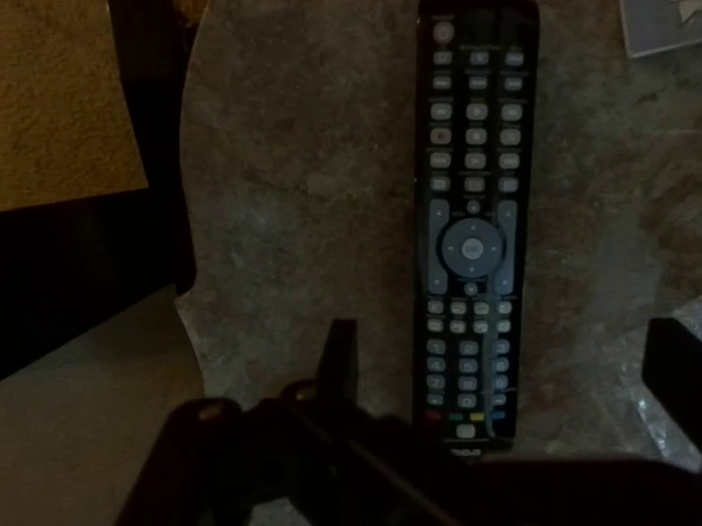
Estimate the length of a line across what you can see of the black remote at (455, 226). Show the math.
True span ≈ 4.6 cm
Opposite edges: (416, 226), (525, 228)
Span in pixels = sqrt((525 - 416)^2 + (228 - 226)^2) = 109 px
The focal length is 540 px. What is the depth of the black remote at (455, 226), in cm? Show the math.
Depth = focal length * true span / span in pixels = 540 * 4.6 / 109 = 22.8 cm
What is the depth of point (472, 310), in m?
0.235
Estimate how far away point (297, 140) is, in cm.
24.7
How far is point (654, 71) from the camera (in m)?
0.238
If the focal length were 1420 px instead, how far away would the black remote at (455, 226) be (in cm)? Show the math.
Depth = focal length * true span / span in pixels = 1420 * 4.6 / 109 = 59.9 cm
